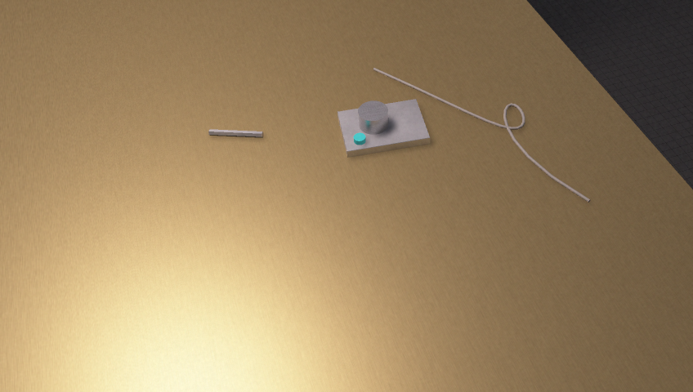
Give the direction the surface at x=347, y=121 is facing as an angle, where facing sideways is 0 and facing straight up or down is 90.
90 deg.
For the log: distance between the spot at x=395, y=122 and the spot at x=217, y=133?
24 cm.
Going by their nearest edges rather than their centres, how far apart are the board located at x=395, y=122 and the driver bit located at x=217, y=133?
10 cm.
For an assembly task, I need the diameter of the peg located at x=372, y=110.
4 cm.
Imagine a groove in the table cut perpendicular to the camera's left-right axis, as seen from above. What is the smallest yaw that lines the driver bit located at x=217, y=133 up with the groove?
78 deg.
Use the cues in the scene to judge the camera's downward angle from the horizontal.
48 deg.
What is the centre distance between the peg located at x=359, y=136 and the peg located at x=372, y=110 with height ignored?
4 cm.
